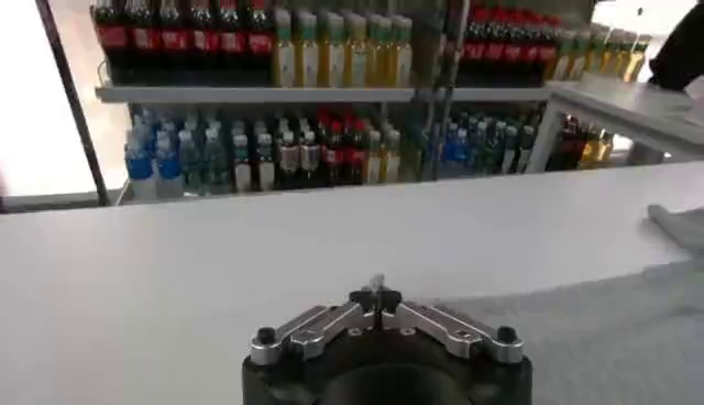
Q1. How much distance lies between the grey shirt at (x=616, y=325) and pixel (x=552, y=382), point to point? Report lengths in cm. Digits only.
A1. 9

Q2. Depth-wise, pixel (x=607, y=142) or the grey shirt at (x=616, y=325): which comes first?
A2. grey shirt at (x=616, y=325)

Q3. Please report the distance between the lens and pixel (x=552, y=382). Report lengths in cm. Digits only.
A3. 22

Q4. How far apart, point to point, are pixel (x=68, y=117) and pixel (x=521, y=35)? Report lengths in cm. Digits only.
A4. 178

